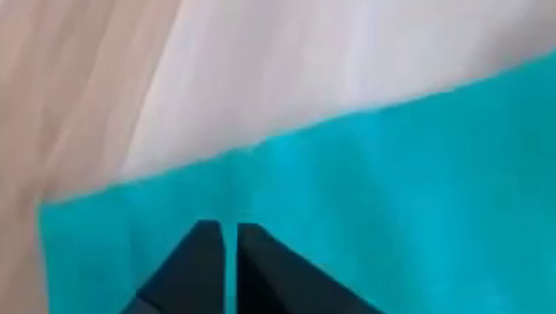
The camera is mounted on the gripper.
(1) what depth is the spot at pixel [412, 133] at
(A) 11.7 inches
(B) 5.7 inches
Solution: B
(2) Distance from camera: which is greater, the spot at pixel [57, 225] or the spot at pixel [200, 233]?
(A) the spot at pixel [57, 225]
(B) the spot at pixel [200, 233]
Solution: A
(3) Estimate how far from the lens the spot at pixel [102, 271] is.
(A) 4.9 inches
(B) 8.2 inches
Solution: A
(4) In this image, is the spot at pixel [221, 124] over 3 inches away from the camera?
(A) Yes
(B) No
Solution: A
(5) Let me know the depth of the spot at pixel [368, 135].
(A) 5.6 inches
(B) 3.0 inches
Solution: A
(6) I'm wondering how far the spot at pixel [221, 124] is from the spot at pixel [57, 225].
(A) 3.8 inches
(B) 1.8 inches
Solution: B
